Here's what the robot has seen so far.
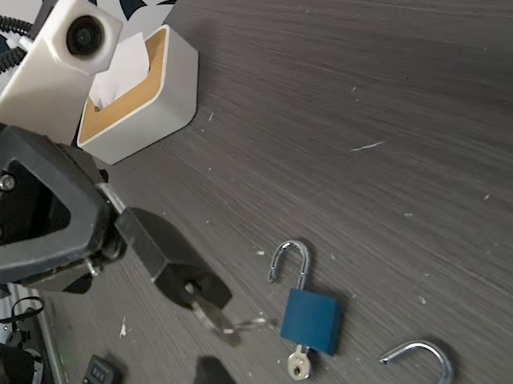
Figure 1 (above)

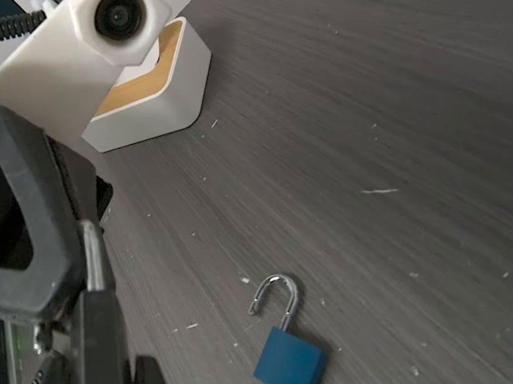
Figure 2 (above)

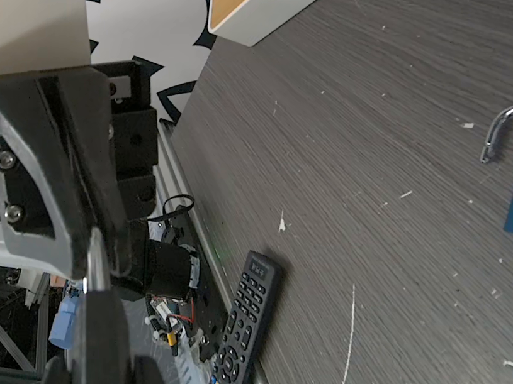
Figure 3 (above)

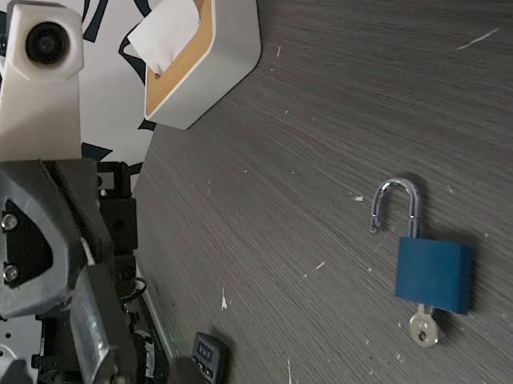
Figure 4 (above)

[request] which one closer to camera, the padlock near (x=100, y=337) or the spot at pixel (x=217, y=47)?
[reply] padlock near (x=100, y=337)
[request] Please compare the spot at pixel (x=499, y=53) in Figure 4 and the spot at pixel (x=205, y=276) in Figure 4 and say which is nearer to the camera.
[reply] spot at pixel (x=499, y=53) in Figure 4
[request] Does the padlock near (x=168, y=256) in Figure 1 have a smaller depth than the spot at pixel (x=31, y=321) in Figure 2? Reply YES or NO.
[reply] NO
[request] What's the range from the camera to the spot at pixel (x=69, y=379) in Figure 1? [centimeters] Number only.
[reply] 47.3
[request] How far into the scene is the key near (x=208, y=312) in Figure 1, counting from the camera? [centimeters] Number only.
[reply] 12.5
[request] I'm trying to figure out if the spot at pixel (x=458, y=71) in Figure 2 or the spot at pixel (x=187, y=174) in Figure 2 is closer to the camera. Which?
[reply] spot at pixel (x=458, y=71) in Figure 2
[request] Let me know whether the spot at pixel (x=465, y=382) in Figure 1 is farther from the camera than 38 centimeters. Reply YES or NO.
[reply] NO
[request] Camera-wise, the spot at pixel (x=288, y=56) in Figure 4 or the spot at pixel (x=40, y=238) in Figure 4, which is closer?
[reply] spot at pixel (x=40, y=238) in Figure 4
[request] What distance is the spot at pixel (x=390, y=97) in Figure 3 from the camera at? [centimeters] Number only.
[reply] 38.8
